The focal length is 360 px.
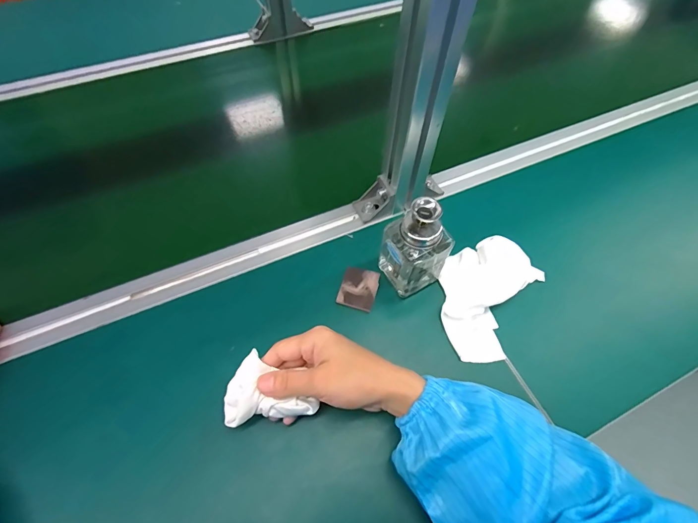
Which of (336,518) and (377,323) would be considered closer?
(336,518)

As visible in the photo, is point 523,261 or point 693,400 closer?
point 523,261

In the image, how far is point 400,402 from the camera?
29.6cm

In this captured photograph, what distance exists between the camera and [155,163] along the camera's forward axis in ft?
1.74

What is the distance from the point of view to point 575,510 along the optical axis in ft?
0.83

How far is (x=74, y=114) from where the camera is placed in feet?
1.78

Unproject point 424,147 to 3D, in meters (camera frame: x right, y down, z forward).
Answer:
(0.078, -0.118, 0.377)

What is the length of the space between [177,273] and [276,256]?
0.363ft

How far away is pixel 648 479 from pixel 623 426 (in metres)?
0.14

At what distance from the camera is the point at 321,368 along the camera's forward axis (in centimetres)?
29.7

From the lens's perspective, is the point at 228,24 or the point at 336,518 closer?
the point at 336,518

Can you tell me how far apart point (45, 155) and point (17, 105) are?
12.6 cm

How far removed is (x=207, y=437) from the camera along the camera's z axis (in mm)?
340

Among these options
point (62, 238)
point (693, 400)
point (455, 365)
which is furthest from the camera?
point (693, 400)

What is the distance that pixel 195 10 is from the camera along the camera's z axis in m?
0.98

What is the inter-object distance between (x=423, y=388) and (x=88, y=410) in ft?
1.03

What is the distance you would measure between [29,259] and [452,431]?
1.730 ft

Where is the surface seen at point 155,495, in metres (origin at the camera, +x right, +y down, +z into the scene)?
(-0.171, 0.207, 0.321)

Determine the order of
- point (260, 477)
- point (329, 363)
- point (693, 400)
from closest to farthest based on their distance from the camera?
point (329, 363), point (260, 477), point (693, 400)

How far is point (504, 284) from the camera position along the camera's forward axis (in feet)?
1.22

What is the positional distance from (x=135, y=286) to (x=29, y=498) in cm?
19.9

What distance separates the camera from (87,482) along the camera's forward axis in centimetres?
31.8

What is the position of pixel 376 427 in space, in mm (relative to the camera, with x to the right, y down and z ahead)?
(25, 154, 335)
